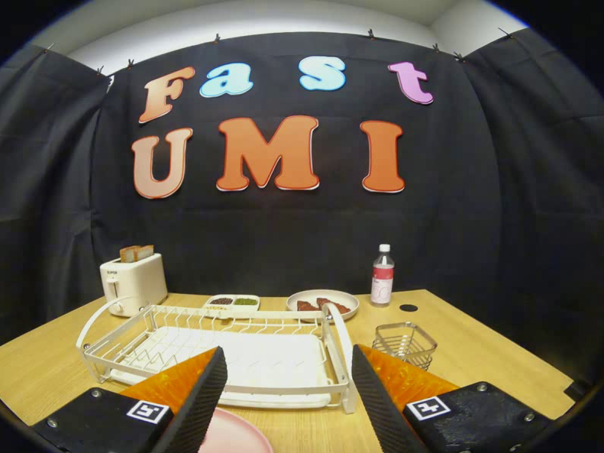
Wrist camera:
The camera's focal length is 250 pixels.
- which nearer the surface at [114, 388] vs the surface at [273, 343]: The surface at [114, 388].
- the surface at [389, 222] z-depth: 817 millimeters.
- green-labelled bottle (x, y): Not in this picture.
